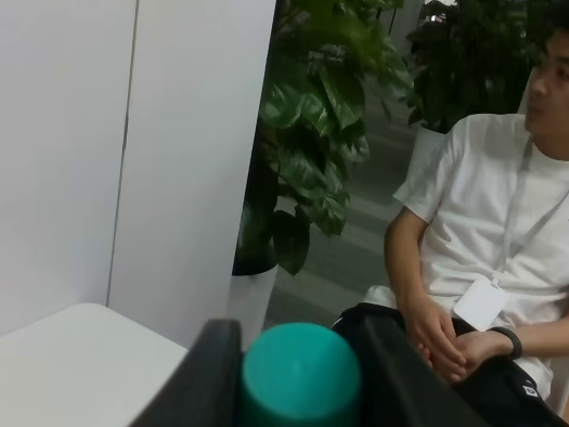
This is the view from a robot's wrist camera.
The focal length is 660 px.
What's the distance to the seated person at pixel (516, 245) from the camera position? Reply in plain English.

I'd estimate 1.139 m.

How far does the camera sit from the surface at (563, 121)? Reply in plain English.

1.037 m, roughly.

Report the depth value at the surface at (114, 212). Reply in plain English.

0.812 m, roughly.

Need depth of the surface at (183, 74) from the camera. Reply in plain English.

Close to 0.842 m.

Give me the depth of the surface at (436, 116). Reply in plain English.

Roughly 2.872 m from the viewpoint.

Which is closest to the camera between the surface at (299, 276) and the surface at (117, 296)? Reply in plain English.

The surface at (117, 296) is closer to the camera.

Tell me how far into the scene the surface at (125, 360) sits, measured from the camera. Reply in plain English.

Maybe 0.740 m.

